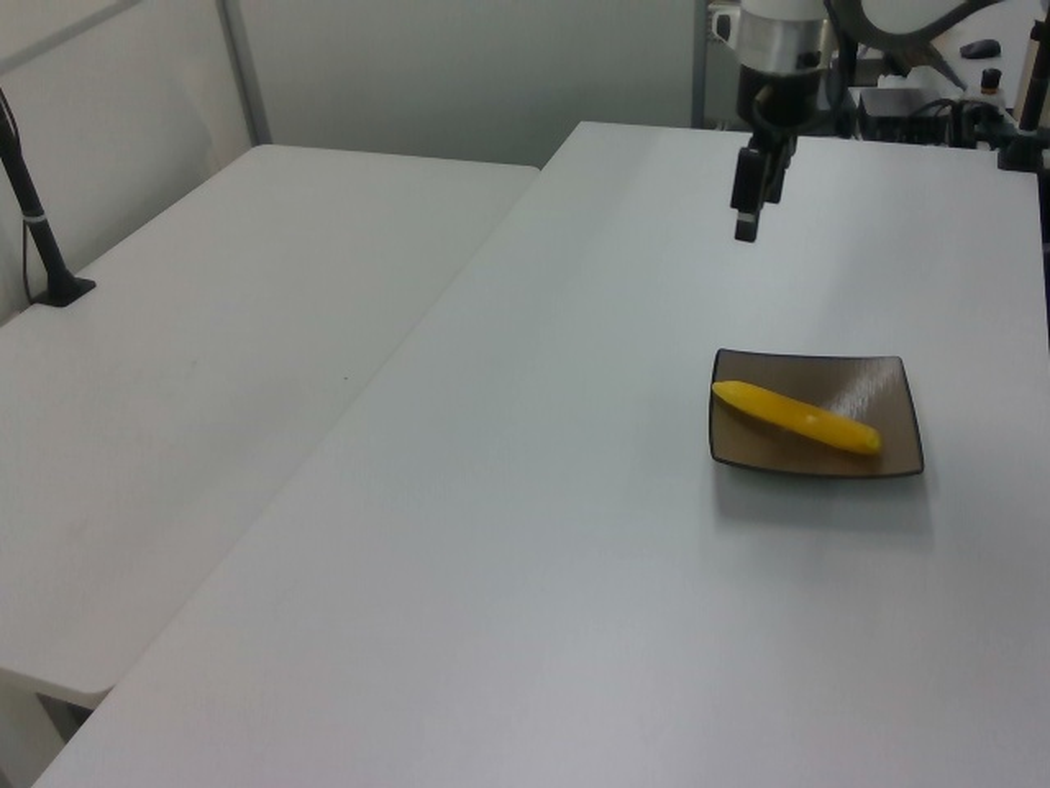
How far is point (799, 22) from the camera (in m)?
0.885
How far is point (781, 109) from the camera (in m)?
0.938
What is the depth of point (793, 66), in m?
0.906
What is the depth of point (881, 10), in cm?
77.5
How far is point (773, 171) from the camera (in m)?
0.978
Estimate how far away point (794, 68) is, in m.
0.907
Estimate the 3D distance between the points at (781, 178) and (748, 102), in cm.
13.4
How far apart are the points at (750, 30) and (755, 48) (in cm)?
1.6
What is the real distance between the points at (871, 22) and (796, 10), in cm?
10.7
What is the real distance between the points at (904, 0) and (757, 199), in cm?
23.5
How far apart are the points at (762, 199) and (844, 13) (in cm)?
21.2
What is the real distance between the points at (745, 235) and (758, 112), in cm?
12.2
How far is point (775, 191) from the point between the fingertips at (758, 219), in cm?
4.6
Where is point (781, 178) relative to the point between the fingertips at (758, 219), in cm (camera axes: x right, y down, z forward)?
2.7, -4.5, 0.9
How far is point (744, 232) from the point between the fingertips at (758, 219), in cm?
5.5
